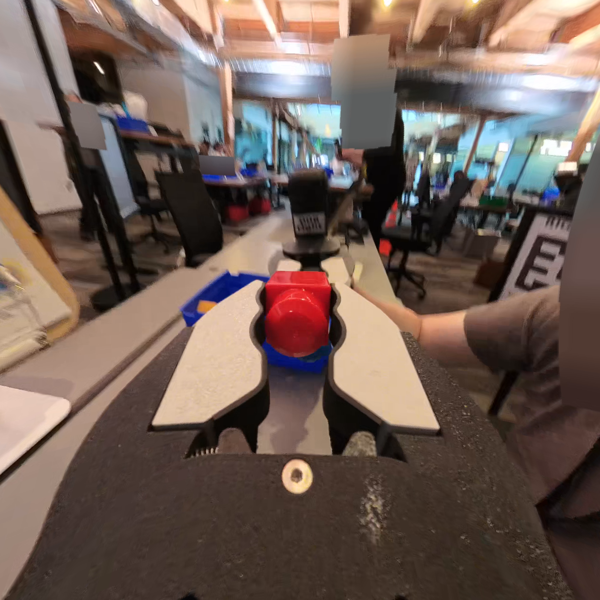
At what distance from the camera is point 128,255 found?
0.964 meters

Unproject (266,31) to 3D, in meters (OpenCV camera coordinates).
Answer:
(-0.623, -4.974, 4.667)

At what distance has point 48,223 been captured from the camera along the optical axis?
3.754 metres

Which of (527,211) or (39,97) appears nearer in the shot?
(527,211)

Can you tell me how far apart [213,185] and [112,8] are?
9.442 ft

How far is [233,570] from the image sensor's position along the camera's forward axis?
3.9 centimetres

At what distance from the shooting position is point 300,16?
4448 millimetres

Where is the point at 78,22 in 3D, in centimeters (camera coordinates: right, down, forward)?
(-399.4, -499.0, 453.4)

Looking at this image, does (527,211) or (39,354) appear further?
(527,211)

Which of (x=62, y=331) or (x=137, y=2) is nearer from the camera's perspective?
(x=62, y=331)

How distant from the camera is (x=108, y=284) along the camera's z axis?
7.371 feet

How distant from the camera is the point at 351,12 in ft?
13.223

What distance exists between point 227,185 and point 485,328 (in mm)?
4112

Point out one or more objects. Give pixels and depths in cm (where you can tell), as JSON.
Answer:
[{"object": "white tray", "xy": [22, 418], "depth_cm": 35.6}, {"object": "blue mega block", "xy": [293, 360]}, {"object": "red mega block", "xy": [297, 311], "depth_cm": 10.2}]

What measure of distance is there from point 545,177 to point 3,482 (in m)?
7.298

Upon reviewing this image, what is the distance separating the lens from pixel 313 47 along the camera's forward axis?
454.4 centimetres

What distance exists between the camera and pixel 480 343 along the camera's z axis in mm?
399

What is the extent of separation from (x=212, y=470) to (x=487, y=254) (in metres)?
4.821
